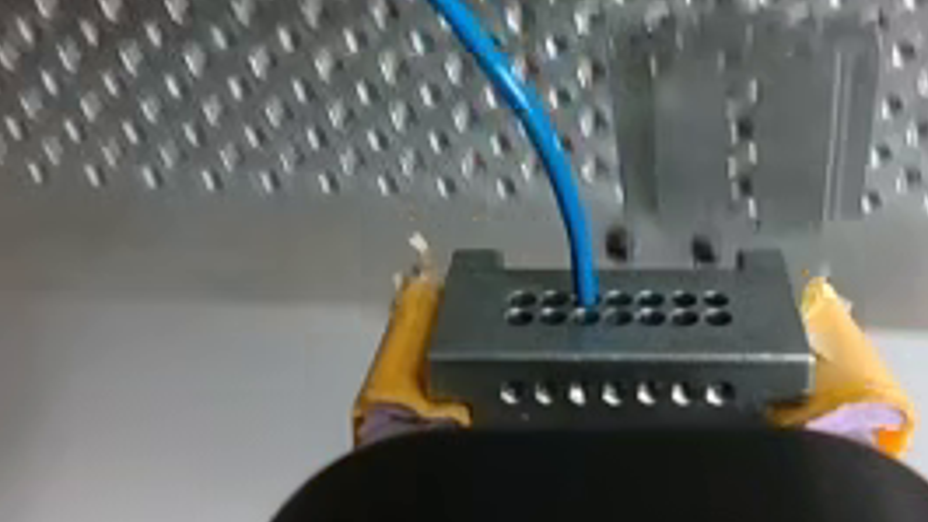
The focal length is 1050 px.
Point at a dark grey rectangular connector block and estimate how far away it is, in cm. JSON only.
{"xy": [688, 352], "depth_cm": 11.6}
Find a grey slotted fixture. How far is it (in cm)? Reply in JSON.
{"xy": [173, 99], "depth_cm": 37.8}
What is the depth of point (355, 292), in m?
0.44
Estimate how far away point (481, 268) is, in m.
0.14
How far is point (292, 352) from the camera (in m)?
0.56
